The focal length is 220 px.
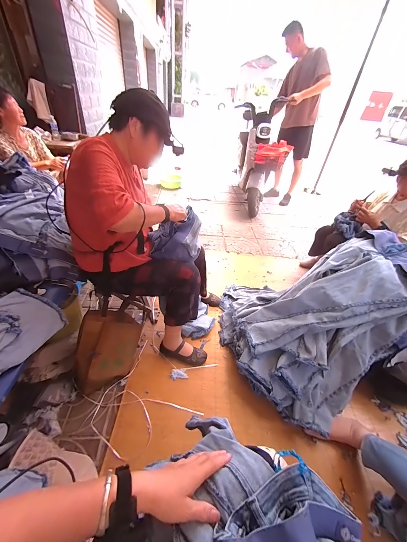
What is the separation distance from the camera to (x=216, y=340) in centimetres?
115.8

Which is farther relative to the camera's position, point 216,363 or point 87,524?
point 216,363

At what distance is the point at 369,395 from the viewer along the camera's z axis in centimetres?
100.2

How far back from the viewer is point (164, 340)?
1.02 m

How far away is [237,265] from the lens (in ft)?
5.56

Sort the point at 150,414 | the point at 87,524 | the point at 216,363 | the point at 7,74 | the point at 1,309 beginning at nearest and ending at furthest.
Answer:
the point at 87,524 < the point at 1,309 < the point at 150,414 < the point at 216,363 < the point at 7,74

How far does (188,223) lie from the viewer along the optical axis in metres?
0.96

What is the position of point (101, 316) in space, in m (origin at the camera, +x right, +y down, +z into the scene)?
(-0.468, 0.210, 1.027)

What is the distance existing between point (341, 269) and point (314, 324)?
0.870ft

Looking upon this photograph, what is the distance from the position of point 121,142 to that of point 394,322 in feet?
4.00

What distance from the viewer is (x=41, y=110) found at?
173.3 cm

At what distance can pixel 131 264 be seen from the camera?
34.56 inches

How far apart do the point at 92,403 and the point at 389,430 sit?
1190 millimetres

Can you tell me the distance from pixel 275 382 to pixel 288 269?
40.77 inches

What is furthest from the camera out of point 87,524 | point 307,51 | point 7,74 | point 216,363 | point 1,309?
point 307,51

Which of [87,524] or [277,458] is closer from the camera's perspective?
[87,524]

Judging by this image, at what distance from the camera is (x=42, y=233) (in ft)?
2.61

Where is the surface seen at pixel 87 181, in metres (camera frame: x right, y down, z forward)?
(-0.367, -0.282, 0.707)

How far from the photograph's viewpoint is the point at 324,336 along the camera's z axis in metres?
0.88

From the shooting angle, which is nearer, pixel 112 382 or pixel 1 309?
pixel 1 309

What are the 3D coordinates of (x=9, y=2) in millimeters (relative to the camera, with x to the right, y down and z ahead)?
(-1271, -1757, 1466)

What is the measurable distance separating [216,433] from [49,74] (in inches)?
98.74

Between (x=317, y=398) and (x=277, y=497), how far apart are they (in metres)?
0.60
